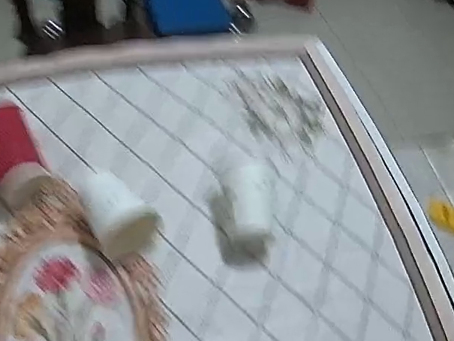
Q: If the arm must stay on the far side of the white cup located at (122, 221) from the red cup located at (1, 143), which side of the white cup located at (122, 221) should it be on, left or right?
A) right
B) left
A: A)
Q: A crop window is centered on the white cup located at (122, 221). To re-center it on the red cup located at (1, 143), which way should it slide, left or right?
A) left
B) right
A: A)
